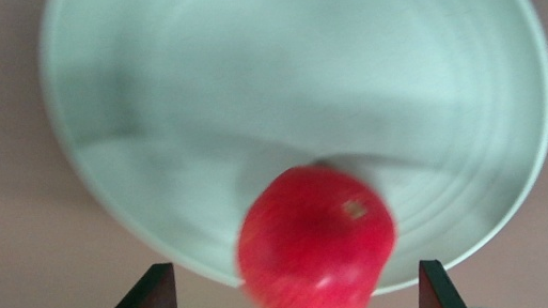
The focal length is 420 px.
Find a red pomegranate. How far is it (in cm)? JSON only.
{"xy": [315, 249], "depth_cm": 16.1}
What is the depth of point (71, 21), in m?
0.183
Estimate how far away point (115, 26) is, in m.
0.188
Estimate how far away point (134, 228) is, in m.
0.233
